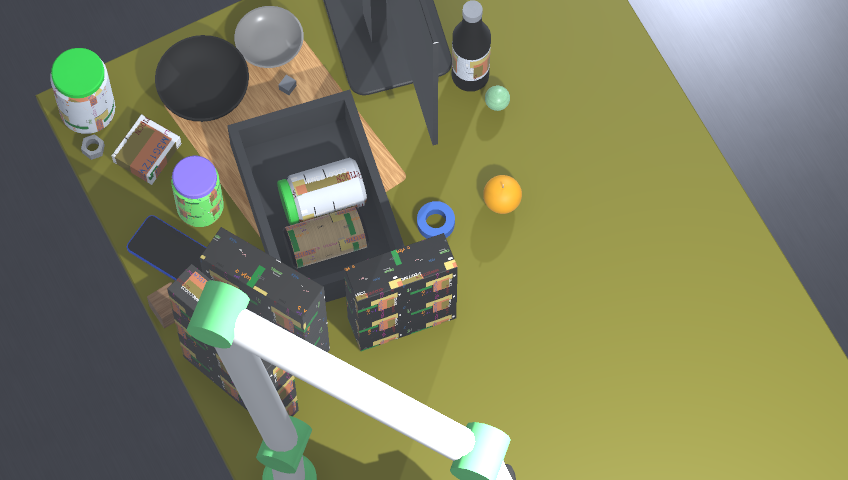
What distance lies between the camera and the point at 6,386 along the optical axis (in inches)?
198.41

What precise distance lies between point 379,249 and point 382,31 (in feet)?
1.178

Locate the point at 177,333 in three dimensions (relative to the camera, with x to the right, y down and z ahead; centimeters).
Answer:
(-37.8, 14.3, 430.8)

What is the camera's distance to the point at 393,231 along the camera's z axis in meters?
4.289

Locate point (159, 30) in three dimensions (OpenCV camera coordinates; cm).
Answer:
(-50.0, -39.6, 530.6)

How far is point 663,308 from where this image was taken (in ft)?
14.180

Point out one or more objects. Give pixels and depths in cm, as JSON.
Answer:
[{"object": "box", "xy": [401, 292], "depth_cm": 412.7}]

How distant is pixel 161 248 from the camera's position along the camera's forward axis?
14.277ft

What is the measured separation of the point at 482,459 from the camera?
3662mm

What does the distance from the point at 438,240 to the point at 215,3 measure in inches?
52.92

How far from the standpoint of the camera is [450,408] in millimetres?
4262

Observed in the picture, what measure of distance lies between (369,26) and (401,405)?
0.983m

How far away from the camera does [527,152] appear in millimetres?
4421

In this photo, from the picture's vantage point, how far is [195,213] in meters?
4.316

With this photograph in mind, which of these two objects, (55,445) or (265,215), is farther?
(55,445)

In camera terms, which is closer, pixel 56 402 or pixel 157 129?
pixel 157 129

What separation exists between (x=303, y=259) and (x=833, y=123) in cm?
135.3

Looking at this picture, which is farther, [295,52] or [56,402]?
[56,402]
